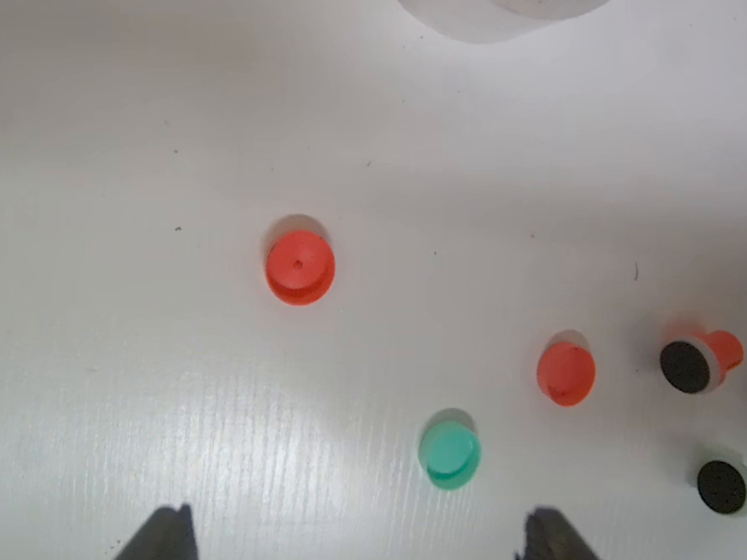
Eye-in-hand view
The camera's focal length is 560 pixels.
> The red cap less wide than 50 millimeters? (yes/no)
yes
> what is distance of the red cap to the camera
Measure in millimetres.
214 millimeters
